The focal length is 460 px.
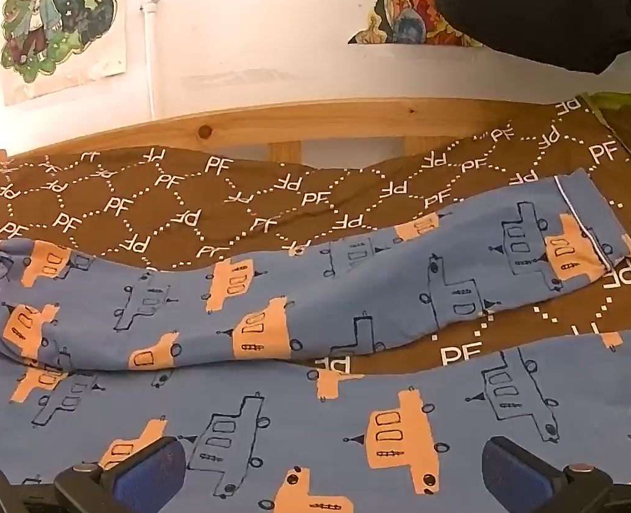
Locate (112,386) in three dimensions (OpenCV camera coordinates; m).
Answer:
(-0.160, 0.097, 0.326)

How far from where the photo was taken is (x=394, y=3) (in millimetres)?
609

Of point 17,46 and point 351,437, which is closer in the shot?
point 351,437

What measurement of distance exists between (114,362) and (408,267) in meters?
0.253

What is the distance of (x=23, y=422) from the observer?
285 mm

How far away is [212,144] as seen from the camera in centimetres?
61.8

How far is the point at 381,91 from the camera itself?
650mm

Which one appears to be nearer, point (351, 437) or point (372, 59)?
point (351, 437)

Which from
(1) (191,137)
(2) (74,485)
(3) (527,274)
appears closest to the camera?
(2) (74,485)

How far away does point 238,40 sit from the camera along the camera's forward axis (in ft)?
2.076

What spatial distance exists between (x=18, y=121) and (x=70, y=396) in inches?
23.43

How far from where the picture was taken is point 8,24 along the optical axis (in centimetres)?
60.6

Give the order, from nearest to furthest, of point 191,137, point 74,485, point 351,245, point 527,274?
point 74,485 → point 527,274 → point 351,245 → point 191,137

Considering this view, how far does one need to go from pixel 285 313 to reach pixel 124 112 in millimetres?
505

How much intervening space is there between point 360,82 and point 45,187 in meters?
0.460

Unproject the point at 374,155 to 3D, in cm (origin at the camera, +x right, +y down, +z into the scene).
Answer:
(8.0, -14.1, 62.7)

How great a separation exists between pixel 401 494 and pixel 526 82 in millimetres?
643

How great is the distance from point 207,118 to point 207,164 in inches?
2.66

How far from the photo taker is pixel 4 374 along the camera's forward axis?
0.326 metres

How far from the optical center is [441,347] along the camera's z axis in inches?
13.32

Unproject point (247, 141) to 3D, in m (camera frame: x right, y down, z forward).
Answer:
(-0.094, -0.159, 0.617)

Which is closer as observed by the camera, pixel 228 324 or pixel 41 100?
pixel 228 324

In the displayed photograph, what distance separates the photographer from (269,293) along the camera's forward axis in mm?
396
